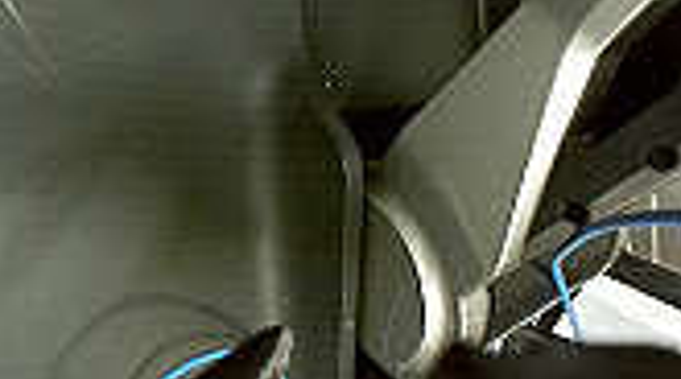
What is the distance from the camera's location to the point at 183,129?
0.170m

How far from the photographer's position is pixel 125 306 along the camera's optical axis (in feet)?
0.565

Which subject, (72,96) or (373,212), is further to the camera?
(373,212)

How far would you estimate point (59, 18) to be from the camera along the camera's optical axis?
0.138 m

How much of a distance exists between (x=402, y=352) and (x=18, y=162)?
18.9 centimetres

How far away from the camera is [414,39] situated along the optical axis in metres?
0.268

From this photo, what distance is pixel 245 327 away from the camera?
0.211 m

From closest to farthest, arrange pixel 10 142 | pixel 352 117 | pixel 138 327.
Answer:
pixel 10 142 < pixel 138 327 < pixel 352 117

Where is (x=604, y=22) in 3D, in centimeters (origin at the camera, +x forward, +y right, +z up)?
(11.9, 8.3, 5.3)

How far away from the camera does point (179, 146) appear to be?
0.171 meters

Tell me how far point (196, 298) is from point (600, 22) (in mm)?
206

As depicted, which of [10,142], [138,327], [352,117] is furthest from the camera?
[352,117]

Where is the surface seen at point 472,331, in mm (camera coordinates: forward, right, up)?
(166, 60, -64)

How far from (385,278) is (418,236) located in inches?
1.24

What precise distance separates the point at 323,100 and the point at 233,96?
0.145 ft

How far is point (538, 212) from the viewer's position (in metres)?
0.141

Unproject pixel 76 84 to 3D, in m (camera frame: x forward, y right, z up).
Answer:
(0.145, -0.105, 0.042)

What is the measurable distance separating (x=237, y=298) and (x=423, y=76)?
7.96 inches

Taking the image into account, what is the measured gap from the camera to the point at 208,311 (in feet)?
0.643

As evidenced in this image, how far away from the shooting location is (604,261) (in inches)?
9.23

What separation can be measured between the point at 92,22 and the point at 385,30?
0.174 metres

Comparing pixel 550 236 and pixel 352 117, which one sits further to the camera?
pixel 352 117

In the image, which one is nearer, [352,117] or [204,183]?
[204,183]
